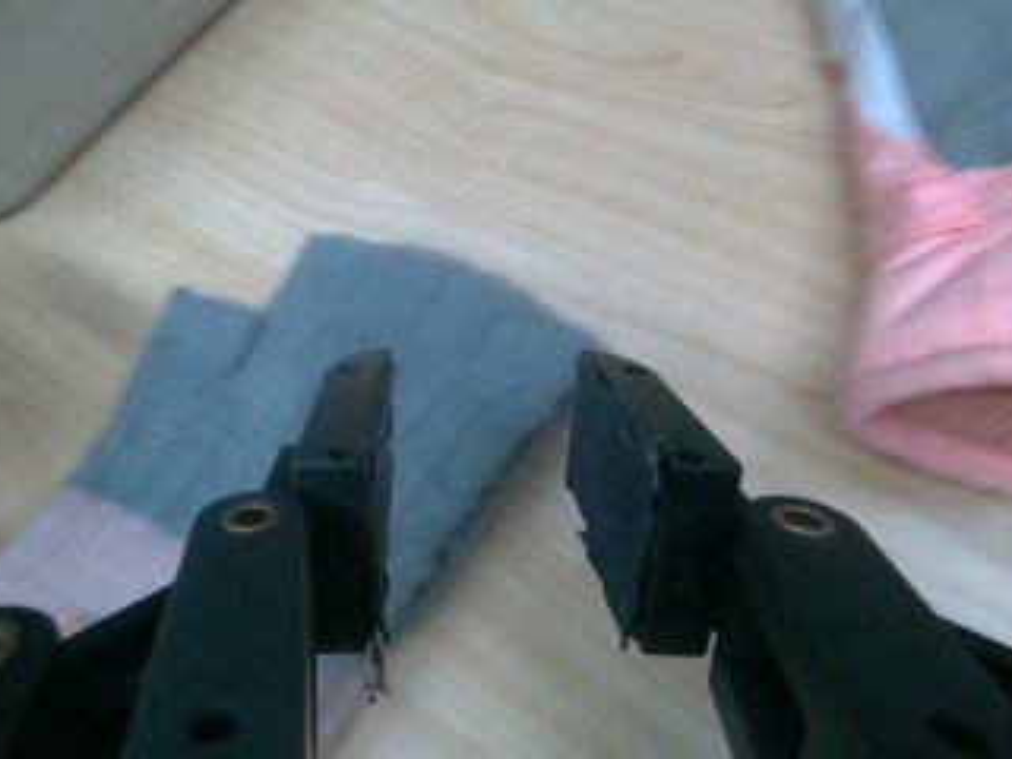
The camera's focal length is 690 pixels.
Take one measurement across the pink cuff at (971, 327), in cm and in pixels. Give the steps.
True size ≈ 6.8 cm
Edges: (966, 478), (977, 171)
Size in pixels = √((977 - 966)² + (478 - 171)²) = 307 px
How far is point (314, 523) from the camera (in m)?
0.07
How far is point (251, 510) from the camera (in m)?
0.07
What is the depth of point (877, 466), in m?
0.16
